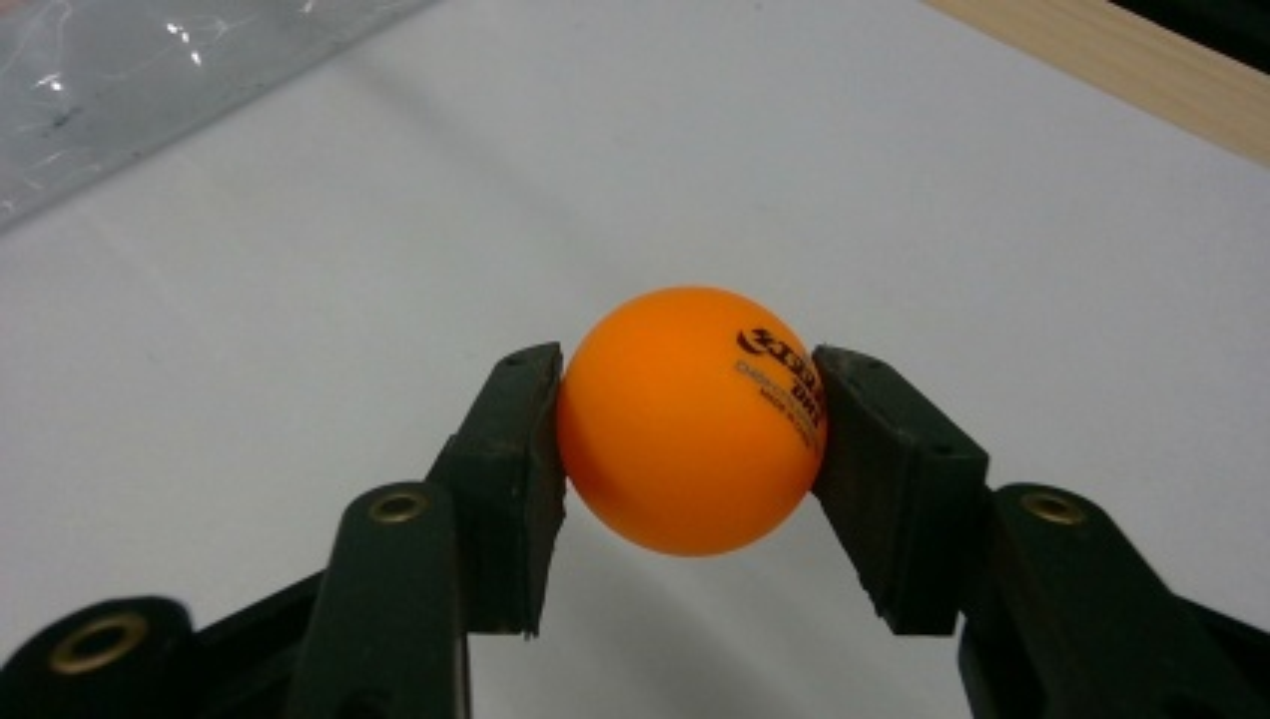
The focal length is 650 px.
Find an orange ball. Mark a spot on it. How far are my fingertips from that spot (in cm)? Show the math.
Where the fingertips would meet: at (684, 408), depth ≈ 11.2 cm
Orange ball: at (690, 402), depth ≈ 7.7 cm
Ahead = object depth − fingertip depth = 7.7 − 11.2 = -3.5 cm
Right of the fingertips ≈ -0.2 cm
Down from the fingertips ≈ -0.3 cm
Straight-line distance = √(ahead² + right² + down²) = √((-3.5)² + (-0.2)² + (-0.3)²) = 3.5 cm
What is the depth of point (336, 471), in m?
0.171
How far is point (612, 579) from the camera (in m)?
0.161
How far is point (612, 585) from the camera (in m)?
0.160
